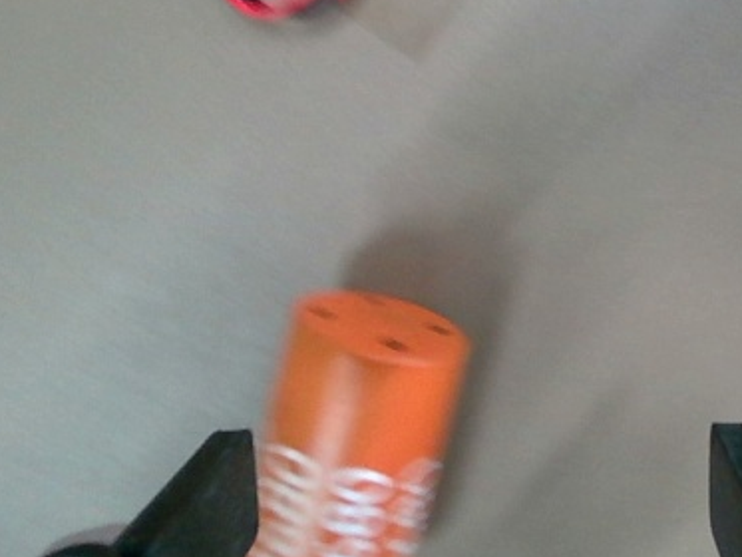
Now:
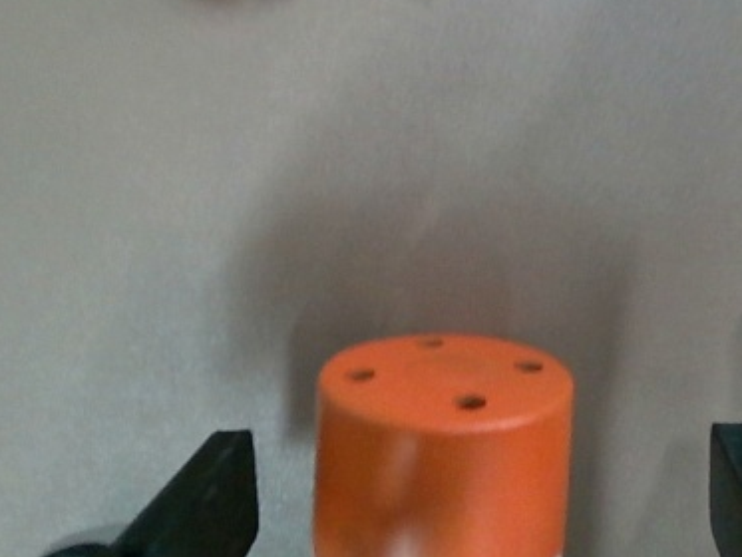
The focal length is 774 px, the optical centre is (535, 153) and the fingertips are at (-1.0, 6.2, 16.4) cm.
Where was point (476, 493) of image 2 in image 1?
[387, 403]
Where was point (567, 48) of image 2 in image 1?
[511, 112]
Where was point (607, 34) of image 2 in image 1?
[541, 108]
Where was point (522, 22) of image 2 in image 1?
[481, 87]
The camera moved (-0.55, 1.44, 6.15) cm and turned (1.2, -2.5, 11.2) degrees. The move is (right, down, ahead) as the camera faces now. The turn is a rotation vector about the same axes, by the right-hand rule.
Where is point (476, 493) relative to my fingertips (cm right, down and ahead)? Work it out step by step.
Match in image 1: (387, 403)
Lens distortion: small
Without the rotation = (387, 403) rotated by (-1.2, 2.5, -11.2) degrees = (473, 440)
Parallax in y = 440 - 493 = -53 px
Pixels from centre = 440 - 153 = 287 px
Depth = (focal length * move down - pixels from centre * move ahead) / parallax = (774 * 1.44 - 287 * 6.15) / (-53) = (1114.56 - 1765.05) / (-53) = -650.49 / (-53) = 12.3 cm
Right of the camera = (x - centre x) * depth / focal length = (476 - 535) * 12.3 / 774 = -0.9 cm
Down from the camera = (y - centre y) * depth / focal length = (493 - 153) * 12.3 / 774 = 5.4 cm
Offset = (right, down, depth) - fingertips = (-0.9, 5.4, 12.3) - (-1.0, 6.2, 16.4) = (0.1, -0.8, -4.1) cm
Is that point where the fingertips would close? maybe
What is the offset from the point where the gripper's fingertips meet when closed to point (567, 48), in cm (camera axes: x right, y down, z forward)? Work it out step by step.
Match in image 1: (511, 112)
Lens distortion: small
Without the rotation = (511, 112) rotated by (-1.2, 2.5, -11.2) degrees = (539, 130)
Parallax in y = 130 - 48 = 82 px
Pixels from centre = 130 - 153 = -23 px
Depth = (focal length * move down - pixels from centre * move ahead) / parallax = (774 * 1.44 - (-23) * 6.15) / 82 = (1114.56 - (-141.45)) / 82 = 1256.01 / 82 = 15.3 cm
Right of the camera = (x - centre x) * depth / focal length = (567 - 535) * 15.3 / 774 = 0.6 cm
Down from the camera = (y - centre y) * depth / focal length = (48 - 153) * 15.3 / 774 = -2.1 cm
Offset = (right, down, depth) - fingertips = (0.6, -2.1, 15.3) - (-1.0, 6.2, 16.4) = (1.6, -8.3, -1.1) cm
Is that point where the fingertips would close? no
